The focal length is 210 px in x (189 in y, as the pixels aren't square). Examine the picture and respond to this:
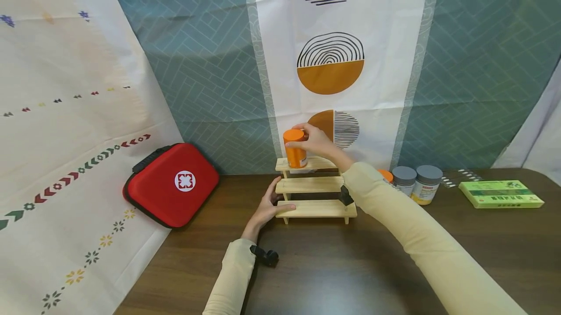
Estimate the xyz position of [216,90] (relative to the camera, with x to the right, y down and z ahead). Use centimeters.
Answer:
(-16.4, -18.7, 51.1)

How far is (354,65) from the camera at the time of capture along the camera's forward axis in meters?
0.476

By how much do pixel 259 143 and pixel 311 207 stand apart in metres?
0.255

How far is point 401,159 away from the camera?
24.27 inches

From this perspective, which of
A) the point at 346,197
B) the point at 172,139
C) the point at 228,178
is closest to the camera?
the point at 346,197

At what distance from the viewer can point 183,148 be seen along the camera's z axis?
0.631 m

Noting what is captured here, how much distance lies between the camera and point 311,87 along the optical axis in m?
0.511

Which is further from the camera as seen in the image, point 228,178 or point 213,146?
point 228,178

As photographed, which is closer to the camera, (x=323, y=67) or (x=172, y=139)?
(x=323, y=67)

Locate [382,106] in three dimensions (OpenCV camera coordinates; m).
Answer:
(0.252, -0.147, 0.525)

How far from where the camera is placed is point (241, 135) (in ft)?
1.985

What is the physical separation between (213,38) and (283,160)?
36.1 centimetres

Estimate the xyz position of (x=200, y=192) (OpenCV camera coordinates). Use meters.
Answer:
(-0.255, 0.118, 0.638)

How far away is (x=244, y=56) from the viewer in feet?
1.478

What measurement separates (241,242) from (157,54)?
1.645ft

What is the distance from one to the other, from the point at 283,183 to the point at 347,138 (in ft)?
0.778

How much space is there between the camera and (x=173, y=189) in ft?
1.857

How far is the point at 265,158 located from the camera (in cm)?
66.7

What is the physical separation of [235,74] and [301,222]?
1.445ft

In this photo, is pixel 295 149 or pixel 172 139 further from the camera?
pixel 172 139

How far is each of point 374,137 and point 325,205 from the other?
0.843 ft

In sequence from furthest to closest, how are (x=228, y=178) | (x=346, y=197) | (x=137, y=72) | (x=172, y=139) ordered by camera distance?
(x=228, y=178), (x=172, y=139), (x=137, y=72), (x=346, y=197)

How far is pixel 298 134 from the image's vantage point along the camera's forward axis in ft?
1.621
